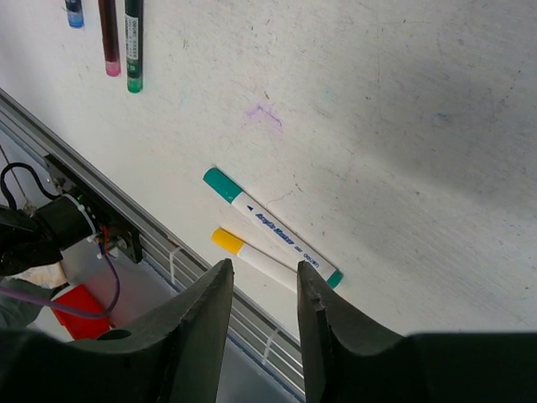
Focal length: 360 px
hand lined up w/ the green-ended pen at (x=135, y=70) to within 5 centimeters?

no

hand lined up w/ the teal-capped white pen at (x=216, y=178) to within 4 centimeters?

no

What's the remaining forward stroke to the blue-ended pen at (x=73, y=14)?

21.2 centimeters

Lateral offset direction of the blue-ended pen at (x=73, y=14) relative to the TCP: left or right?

left

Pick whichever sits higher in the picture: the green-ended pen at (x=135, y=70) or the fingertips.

the green-ended pen at (x=135, y=70)

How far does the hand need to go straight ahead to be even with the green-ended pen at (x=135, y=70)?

16.8 centimeters

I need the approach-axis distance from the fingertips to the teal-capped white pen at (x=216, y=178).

11.2 centimeters

